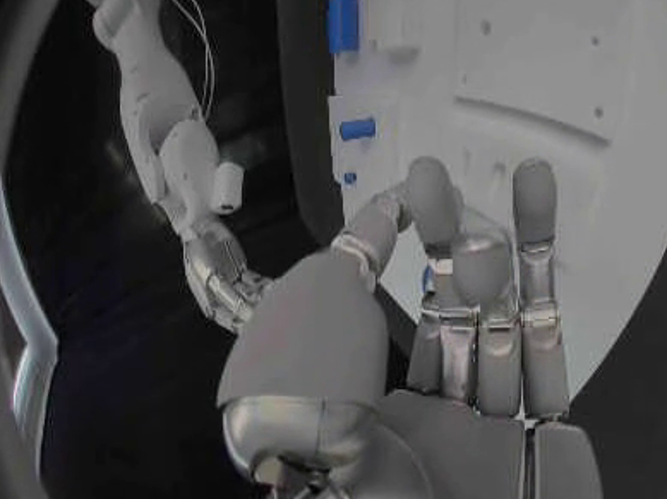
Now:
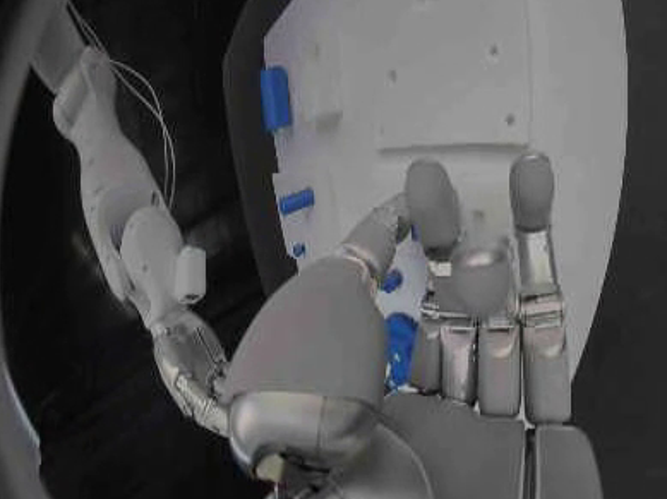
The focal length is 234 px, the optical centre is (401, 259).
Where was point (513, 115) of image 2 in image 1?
[602, 109]
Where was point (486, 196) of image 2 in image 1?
[563, 176]
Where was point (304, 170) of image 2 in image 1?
[367, 99]
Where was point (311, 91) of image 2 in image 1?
[390, 21]
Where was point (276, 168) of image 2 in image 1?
[334, 91]
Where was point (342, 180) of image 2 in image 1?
[410, 118]
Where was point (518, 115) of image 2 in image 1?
[607, 111]
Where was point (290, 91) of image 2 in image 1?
[360, 17]
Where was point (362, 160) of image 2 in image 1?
[437, 103]
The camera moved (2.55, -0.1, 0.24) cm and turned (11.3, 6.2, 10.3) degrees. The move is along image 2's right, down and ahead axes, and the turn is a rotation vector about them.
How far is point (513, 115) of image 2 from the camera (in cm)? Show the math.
In image 1: (602, 109)
Lens distortion: too large to triangulate
Depth ≈ 10.4 cm
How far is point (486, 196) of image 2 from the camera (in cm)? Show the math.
In image 1: (563, 176)
Lens distortion: too large to triangulate
Depth ≈ 12.1 cm
